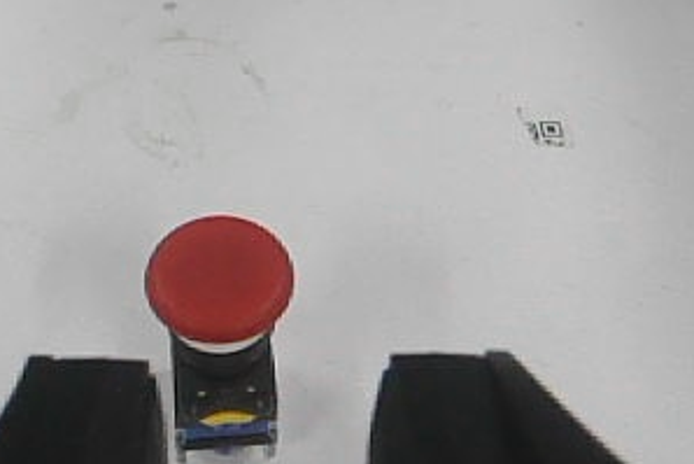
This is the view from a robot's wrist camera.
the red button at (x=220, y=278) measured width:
1.5 inches
